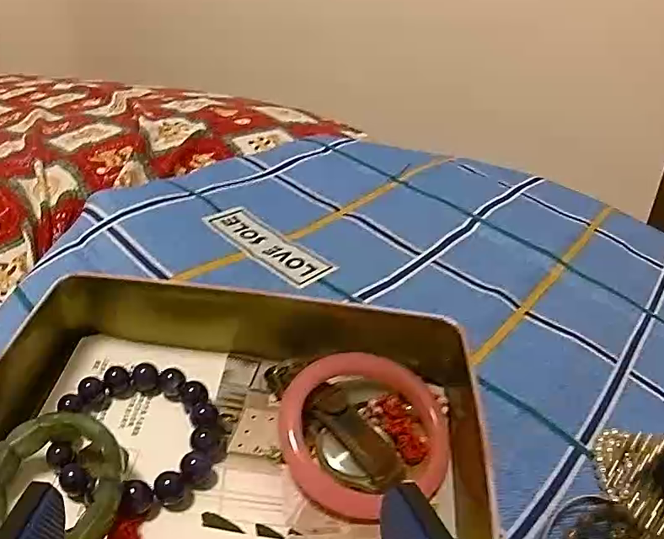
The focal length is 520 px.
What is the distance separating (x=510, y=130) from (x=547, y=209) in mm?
972

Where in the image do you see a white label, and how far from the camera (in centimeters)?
(275, 249), 35.4 centimeters

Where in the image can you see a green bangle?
[13,456]

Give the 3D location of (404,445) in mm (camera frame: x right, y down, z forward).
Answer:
(34, 76, 220)

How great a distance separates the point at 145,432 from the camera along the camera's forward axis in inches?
8.40

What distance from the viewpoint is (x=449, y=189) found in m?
0.446

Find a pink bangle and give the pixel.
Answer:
[435, 464]

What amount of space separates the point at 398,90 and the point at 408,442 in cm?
135.6

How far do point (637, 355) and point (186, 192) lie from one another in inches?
13.62

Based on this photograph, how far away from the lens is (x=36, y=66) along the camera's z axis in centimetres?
202.6

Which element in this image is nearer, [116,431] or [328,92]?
[116,431]

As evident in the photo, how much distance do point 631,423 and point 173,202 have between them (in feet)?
1.115

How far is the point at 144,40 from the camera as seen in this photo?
1.839m

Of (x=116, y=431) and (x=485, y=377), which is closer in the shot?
(x=116, y=431)

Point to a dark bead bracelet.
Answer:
[182,397]

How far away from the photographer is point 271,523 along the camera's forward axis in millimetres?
185

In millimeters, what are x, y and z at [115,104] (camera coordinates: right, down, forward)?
(-298, -250, 681)

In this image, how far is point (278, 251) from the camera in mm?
352

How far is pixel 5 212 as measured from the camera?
0.390m

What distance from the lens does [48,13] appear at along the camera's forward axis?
6.451ft

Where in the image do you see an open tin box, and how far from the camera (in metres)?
(199, 300), 0.241 metres

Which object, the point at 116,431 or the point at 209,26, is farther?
the point at 209,26
